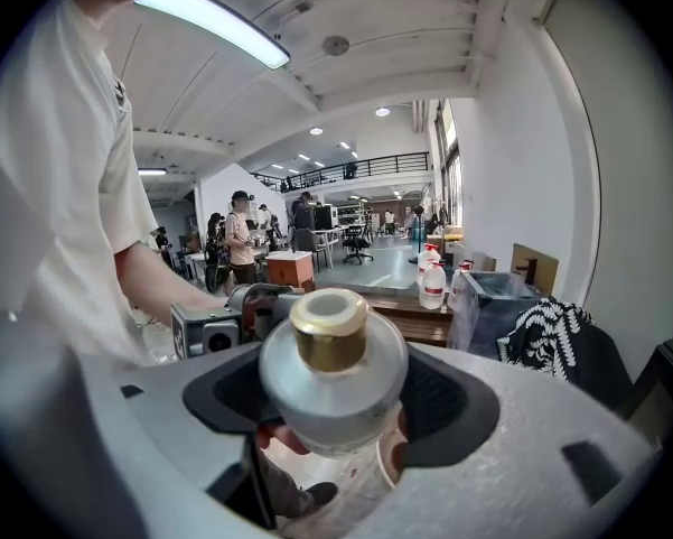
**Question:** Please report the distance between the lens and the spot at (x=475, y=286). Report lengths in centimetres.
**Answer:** 88 centimeters

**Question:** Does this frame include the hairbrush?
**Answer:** no

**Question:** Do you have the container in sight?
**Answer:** yes

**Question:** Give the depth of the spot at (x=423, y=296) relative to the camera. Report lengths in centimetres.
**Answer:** 183 centimeters

